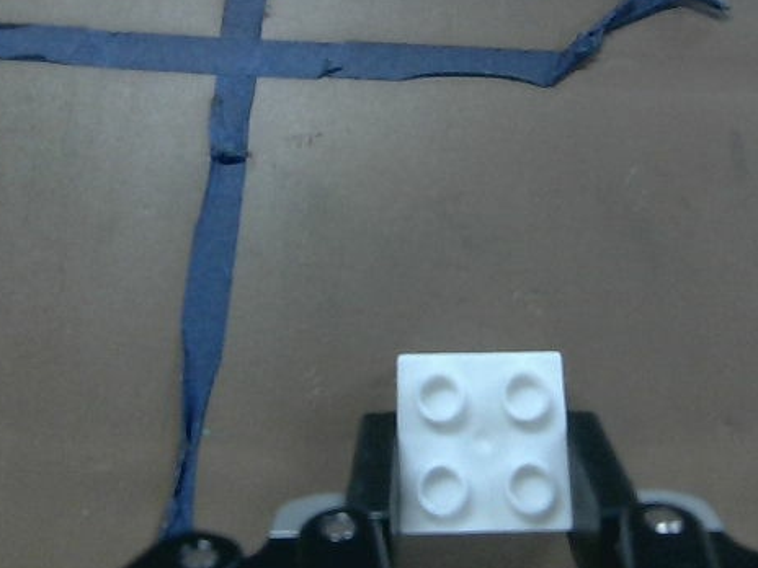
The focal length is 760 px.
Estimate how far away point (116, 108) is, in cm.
18.3
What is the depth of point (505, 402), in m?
0.141
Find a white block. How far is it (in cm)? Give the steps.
Position in the image: (482, 452)
Opposite edges: (482, 353), (485, 530)
Apparent size = √((485 − 482)² + (530 − 353)²) = 177 px
Actual size ≈ 3.1 cm
Depth = focal length × actual size ÷ apparent size = 760 × 3.1 ÷ 177 = 13.3 cm
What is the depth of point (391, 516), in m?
0.114
